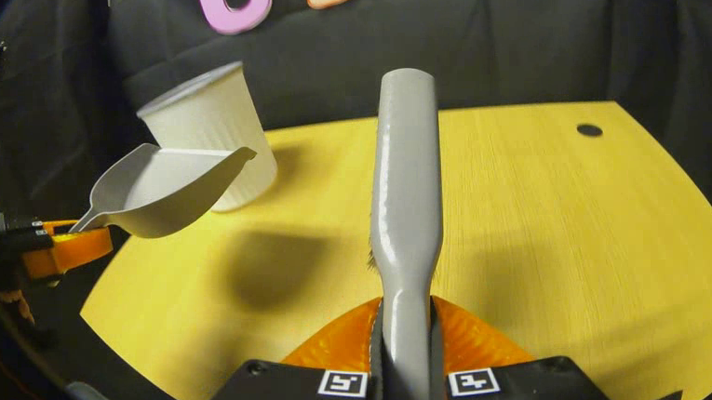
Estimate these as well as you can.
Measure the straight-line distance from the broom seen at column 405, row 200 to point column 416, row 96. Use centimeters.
~6.0 cm
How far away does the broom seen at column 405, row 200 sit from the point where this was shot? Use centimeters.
~11.8 cm
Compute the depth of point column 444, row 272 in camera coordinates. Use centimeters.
~27.5 cm
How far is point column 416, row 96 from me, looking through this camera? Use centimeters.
~13.5 cm
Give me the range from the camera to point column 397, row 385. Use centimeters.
~8.8 cm
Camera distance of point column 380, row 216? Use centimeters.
~11.8 cm
